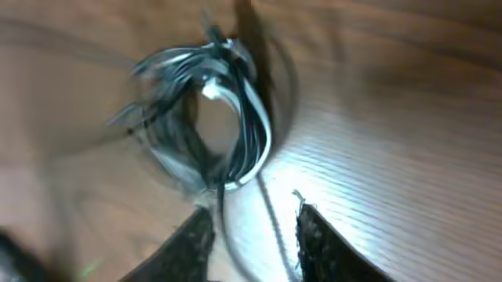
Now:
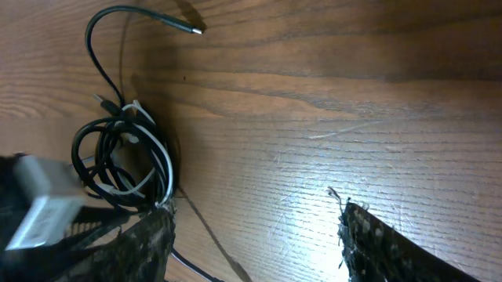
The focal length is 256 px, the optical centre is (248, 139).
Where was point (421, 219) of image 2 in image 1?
out of view
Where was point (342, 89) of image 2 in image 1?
out of view
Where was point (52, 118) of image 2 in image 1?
[53, 20]
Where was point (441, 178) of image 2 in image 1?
out of view
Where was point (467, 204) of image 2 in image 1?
out of view
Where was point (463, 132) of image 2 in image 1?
out of view
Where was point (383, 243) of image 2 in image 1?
on the gripper
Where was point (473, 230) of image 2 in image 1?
out of view
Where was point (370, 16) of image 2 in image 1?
out of view
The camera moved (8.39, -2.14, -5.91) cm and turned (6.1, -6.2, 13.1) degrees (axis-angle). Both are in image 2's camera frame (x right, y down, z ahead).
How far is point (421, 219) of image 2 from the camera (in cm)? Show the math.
In image 1: out of view, so can't triangulate
Depth by eye ~ 14.6 cm
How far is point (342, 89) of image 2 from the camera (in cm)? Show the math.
In image 1: out of view, so can't triangulate
Depth by eye ~ 15.5 cm
